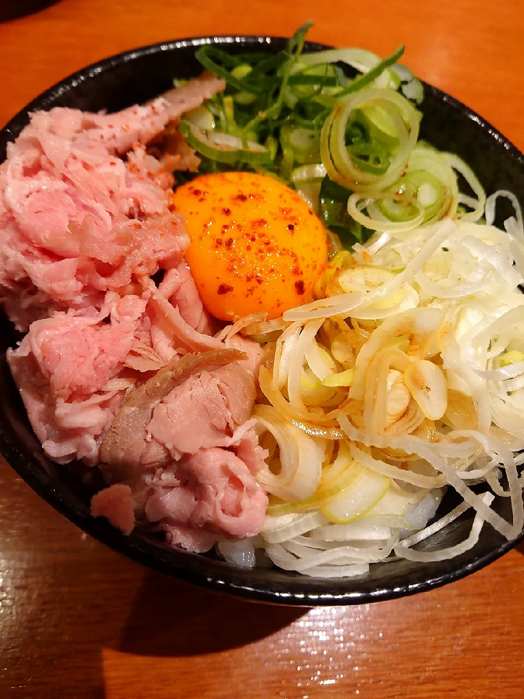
The camera sees the sliced green onion near (224, 146) at a depth of 18.3 centimeters.
The z-distance from the camera to the raw egg yolk is 16.7 centimeters.
From the camera's viewpoint, the farther of the point at (105, 129) and the point at (187, 71) is the point at (187, 71).
From the viewpoint of this photo, the point at (277, 283) is 16.8 centimeters away.
From the viewpoint of this photo, the point at (115, 439) is 13.9 centimeters away.
The sliced green onion near (224, 146) and the raw egg yolk near (249, 243) are 3.3 centimeters apart.
